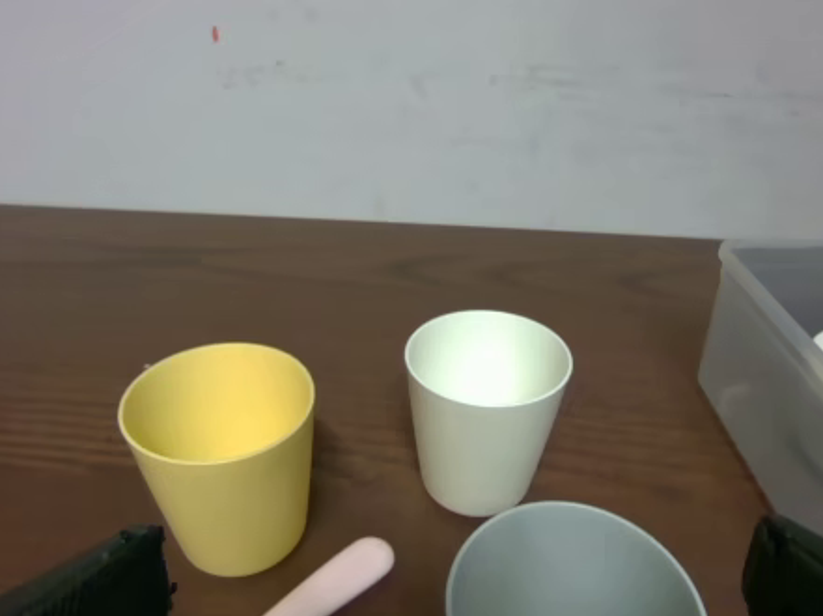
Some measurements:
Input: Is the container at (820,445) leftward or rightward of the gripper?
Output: Right, as far as I can tell.
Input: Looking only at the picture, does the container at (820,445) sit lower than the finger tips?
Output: No.
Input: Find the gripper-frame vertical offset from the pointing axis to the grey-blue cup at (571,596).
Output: Move the gripper 10.9 centimetres down.
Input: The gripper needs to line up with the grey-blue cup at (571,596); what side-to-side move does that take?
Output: It comes to 4.7 centimetres to the right.
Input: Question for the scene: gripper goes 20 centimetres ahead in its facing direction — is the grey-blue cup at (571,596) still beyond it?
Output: No
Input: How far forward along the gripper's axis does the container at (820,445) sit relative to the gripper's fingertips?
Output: That'd be 15.1 centimetres.
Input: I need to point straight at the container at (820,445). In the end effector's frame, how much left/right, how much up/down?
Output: You'd move 16.9 centimetres to the right and 9.0 centimetres down.
